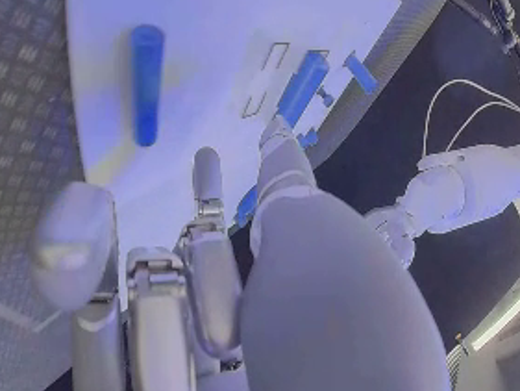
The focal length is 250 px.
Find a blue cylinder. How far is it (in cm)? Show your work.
Position in the image: (148, 84)
Edges: (147, 26), (147, 145)
Size in the image = 145 - 26 = 119 px
Real size: about 4.8 cm
Depth = focal length * real size / size in the image = 250 * 4.8 / 119 = 10.1 cm
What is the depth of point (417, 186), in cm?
34.3
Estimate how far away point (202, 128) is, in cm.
17.5
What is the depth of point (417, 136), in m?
0.687
